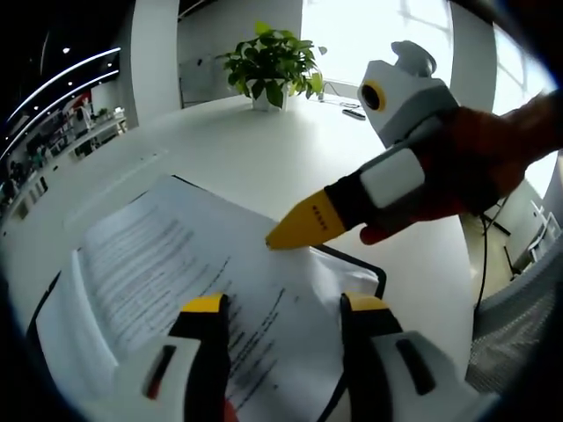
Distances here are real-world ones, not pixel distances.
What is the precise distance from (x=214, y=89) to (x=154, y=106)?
99.1cm

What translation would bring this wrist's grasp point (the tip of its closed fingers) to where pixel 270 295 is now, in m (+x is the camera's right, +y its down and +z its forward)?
(-0.013, 0.001, 0.005)

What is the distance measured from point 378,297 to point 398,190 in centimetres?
9.8

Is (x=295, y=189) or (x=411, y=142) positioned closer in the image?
(x=411, y=142)

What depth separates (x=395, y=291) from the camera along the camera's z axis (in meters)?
0.13

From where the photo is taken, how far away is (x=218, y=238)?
0.16m

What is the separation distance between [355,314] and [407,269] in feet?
0.35

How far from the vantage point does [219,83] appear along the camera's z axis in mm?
2229

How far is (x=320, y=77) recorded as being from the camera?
57.9 centimetres

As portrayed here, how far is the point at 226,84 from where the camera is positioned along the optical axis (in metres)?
2.23

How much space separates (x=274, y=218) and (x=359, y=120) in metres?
0.61

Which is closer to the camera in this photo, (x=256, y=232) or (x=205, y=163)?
(x=256, y=232)

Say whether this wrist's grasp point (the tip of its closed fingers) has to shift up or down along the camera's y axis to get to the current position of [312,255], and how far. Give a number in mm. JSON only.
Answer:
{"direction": "up", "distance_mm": 22}

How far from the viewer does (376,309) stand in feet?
0.27

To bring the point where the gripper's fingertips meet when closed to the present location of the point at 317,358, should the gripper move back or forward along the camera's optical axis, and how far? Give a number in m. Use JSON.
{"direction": "back", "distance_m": 0.029}

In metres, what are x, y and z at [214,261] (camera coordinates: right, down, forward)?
(-0.057, 0.041, 0.141)

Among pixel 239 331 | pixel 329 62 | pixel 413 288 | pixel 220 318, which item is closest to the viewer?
pixel 220 318

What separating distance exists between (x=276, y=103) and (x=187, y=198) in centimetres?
46.8

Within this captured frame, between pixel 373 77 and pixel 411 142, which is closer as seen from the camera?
pixel 411 142

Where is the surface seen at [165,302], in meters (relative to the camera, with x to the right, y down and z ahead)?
(-0.089, 0.069, 0.106)

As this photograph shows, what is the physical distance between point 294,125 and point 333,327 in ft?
1.57

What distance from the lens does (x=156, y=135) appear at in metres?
0.45

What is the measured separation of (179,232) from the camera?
16.3cm

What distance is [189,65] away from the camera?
209.3cm

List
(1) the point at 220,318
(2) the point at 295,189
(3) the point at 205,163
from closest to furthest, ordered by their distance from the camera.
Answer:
(1) the point at 220,318, (2) the point at 295,189, (3) the point at 205,163

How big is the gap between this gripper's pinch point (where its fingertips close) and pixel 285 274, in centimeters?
2.1

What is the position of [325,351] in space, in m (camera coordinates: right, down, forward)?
(0.026, 0.088, 0.090)
